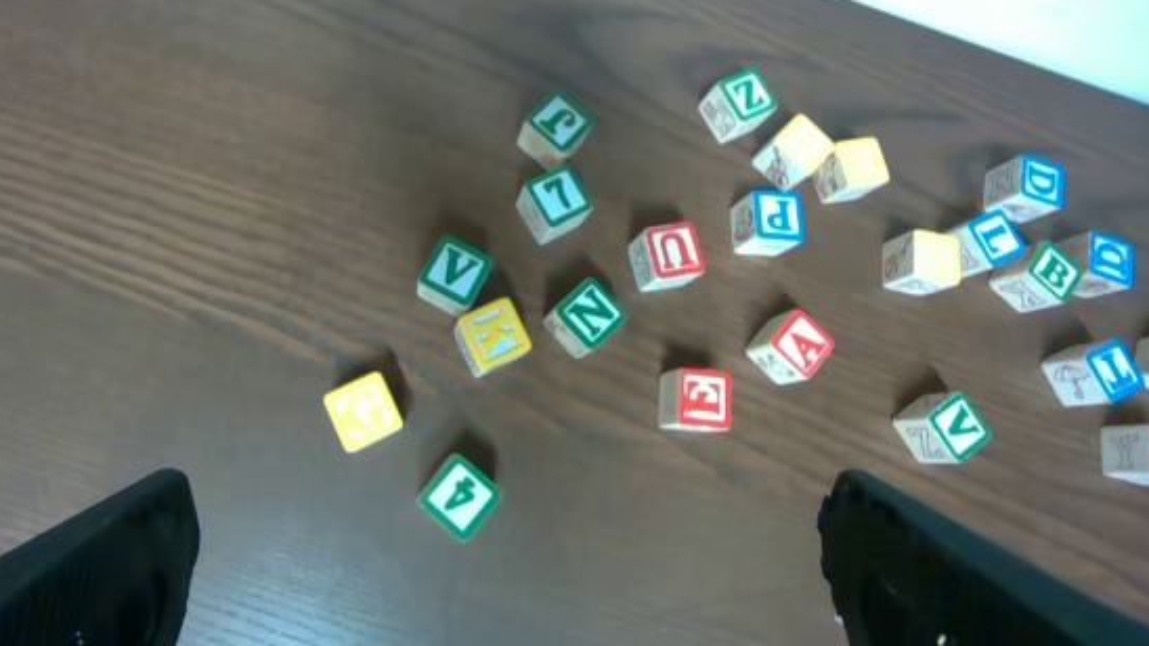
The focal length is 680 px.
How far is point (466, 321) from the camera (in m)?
0.350
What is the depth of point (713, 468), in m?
0.380
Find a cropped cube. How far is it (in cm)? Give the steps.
Location: (799, 149)
Endpoints: (776, 136), (813, 173)
Size in the image = √((813 - 776)² + (173 - 136)²) = 52 px
Real size ≈ 3.1 cm
Distance = focal length · real size / size in the image = 680 · 3.1 / 52 = 40.5 cm
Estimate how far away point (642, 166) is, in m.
0.424
